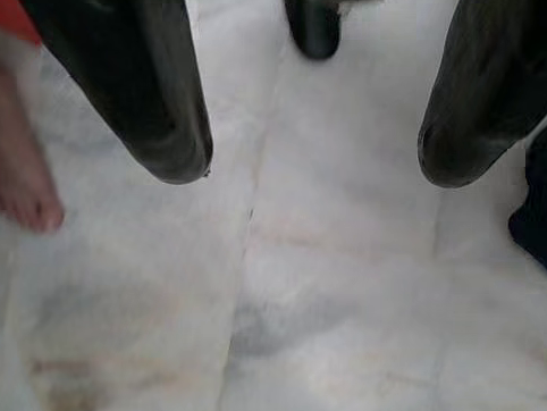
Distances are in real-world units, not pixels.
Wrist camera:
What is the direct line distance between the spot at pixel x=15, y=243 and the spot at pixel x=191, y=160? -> 63.1 cm
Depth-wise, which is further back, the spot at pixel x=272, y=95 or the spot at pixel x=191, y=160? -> The spot at pixel x=272, y=95
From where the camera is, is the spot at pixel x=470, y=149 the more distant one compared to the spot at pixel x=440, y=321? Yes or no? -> No
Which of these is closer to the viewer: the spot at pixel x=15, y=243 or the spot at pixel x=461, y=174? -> The spot at pixel x=461, y=174
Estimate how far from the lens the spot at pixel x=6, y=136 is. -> 57.5 cm
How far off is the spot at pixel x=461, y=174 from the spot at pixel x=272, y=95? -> 54.1 cm
